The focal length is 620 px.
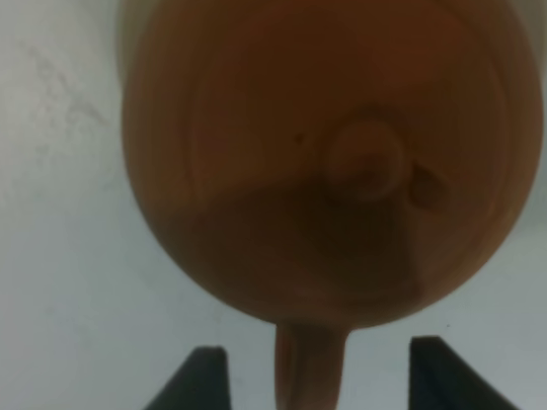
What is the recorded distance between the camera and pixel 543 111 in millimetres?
171

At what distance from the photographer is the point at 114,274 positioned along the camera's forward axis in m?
0.191

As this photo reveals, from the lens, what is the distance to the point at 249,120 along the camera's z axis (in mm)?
109

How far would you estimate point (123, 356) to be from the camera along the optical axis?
0.201m

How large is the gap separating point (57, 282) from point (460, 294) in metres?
0.126

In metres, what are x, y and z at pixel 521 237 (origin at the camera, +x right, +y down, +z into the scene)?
(0.077, 0.010, 0.191)

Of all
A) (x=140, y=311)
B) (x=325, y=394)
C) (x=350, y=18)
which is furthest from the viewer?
(x=140, y=311)

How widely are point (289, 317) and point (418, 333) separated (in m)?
0.091

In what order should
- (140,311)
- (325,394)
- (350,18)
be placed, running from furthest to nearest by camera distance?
(140,311)
(325,394)
(350,18)

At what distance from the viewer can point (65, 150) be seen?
17.8cm

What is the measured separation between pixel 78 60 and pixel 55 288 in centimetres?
7.0

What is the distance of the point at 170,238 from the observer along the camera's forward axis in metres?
0.119

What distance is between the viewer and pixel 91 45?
0.551 feet

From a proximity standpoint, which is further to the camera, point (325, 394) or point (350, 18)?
point (325, 394)

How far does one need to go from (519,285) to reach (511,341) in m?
0.021

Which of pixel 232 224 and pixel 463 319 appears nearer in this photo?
pixel 232 224

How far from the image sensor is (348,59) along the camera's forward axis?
0.107 meters

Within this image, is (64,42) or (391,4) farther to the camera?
(64,42)

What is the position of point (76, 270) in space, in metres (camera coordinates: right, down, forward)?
(-0.060, 0.020, 0.190)

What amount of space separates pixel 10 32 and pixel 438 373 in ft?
0.452

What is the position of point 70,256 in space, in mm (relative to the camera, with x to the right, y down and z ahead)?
(-61, 16, 189)

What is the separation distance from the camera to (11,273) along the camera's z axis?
0.190m

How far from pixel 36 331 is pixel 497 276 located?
147 millimetres
